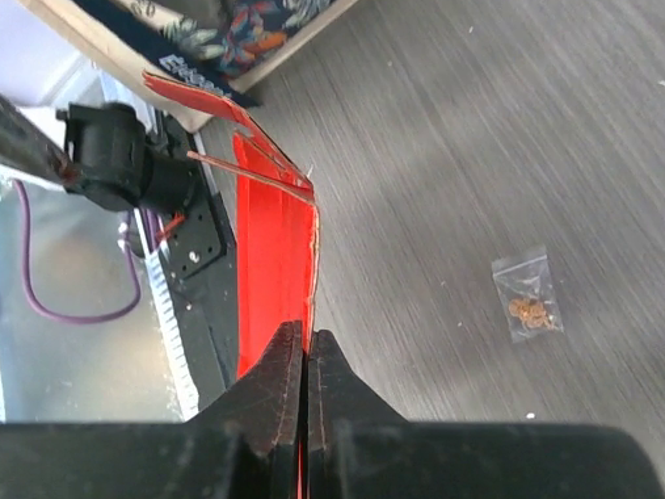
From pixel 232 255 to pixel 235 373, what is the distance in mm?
117

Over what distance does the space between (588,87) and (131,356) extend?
0.518 metres

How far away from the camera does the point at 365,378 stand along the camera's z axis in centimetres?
42.3

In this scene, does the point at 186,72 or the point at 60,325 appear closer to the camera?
the point at 186,72

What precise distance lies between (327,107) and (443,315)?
8.93 inches

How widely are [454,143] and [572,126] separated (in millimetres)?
86

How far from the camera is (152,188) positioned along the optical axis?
0.505 meters

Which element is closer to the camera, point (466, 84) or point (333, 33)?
point (466, 84)

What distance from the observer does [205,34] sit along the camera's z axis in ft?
1.405

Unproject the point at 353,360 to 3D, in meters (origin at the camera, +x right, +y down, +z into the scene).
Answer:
(0.018, 0.094, 0.432)

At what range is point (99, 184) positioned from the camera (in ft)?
1.469

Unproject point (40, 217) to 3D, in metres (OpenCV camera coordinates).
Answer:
(-0.426, -0.047, 0.733)

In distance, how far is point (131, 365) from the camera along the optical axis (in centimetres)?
57.5

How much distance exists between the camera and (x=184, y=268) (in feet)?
1.790

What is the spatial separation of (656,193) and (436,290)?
0.160 meters

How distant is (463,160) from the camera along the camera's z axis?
1.352 ft

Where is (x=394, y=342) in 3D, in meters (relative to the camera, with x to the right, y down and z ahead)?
(0.050, 0.075, 0.415)

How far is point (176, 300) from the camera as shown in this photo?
1.800ft

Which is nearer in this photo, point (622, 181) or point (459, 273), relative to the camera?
point (622, 181)

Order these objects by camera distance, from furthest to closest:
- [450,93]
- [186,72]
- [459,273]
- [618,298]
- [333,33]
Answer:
[333,33], [186,72], [450,93], [459,273], [618,298]

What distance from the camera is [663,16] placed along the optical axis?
35.7 cm

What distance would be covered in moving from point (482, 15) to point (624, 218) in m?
0.200

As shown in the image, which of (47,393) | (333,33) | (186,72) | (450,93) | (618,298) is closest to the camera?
(618,298)
